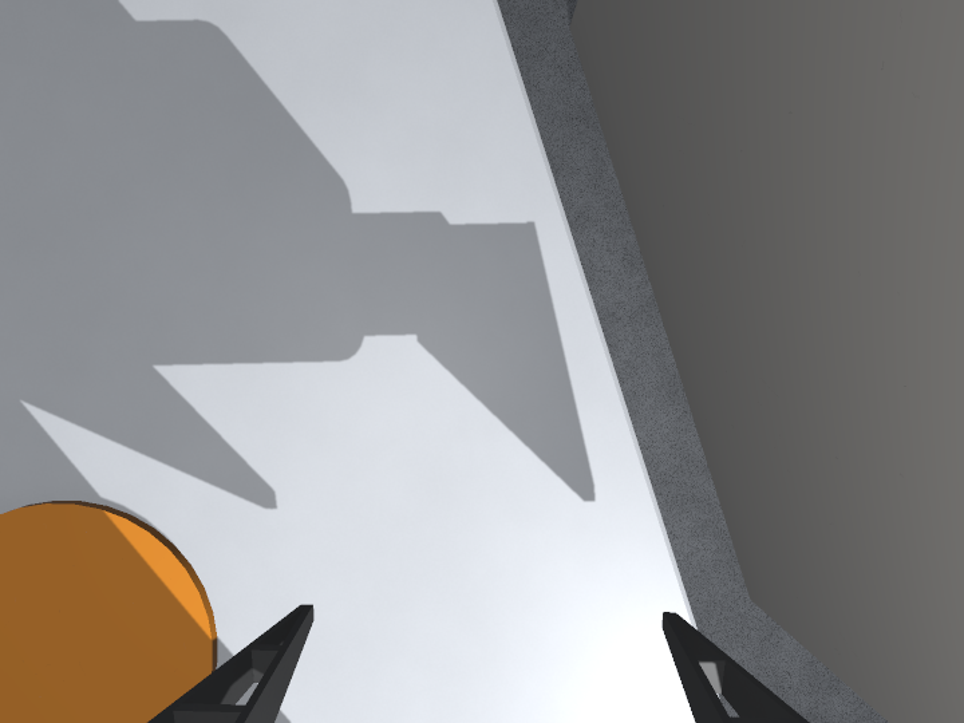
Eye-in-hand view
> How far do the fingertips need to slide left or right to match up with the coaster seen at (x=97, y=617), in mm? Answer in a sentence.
Relative to the jaws, the side-to-side position of the coaster seen at (x=97, y=617) is 130 millimeters left.
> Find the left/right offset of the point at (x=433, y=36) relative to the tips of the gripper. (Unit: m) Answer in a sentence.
Taken left-right from the claw, the point at (x=433, y=36) is located 0.019 meters left.
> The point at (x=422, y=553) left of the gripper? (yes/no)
yes
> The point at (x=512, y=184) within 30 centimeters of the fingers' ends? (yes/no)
yes
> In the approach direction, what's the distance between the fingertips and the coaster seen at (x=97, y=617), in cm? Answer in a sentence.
To be level with the coaster seen at (x=97, y=617), the gripper must still advance 1.9 centimeters.
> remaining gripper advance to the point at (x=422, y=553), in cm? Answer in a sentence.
In the pointing direction, the distance still to close between the jaws and the point at (x=422, y=553) is 3.2 centimeters.
